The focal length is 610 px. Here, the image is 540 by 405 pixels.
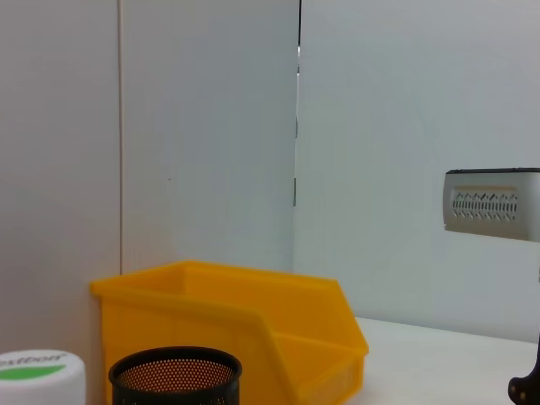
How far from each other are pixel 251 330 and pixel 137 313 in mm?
118

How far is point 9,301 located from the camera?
46.8cm

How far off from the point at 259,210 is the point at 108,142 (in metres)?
0.315

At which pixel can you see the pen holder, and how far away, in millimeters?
(175, 398), 345 millimeters

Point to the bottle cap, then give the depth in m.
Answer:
(26, 391), 0.161 m

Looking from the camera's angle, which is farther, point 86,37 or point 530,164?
point 530,164

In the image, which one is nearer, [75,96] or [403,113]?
[75,96]

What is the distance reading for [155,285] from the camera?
607 millimetres

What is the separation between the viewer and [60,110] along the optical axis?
1.643 feet

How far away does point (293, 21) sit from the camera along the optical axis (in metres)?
0.881

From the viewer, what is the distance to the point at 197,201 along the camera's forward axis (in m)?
0.690

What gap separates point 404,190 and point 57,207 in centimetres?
51.1

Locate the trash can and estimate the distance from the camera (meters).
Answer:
[244, 323], 0.463 meters

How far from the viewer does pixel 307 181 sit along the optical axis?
0.920m

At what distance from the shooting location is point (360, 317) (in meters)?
0.909

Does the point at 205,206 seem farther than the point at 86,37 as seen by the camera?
Yes

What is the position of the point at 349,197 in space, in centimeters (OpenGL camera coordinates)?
(11.7, 0.7, -89.6)

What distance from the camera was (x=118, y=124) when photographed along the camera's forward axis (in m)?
0.564

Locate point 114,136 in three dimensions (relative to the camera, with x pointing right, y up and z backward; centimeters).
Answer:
(-14.2, 6.0, -55.9)

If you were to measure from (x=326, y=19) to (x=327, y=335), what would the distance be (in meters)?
0.499
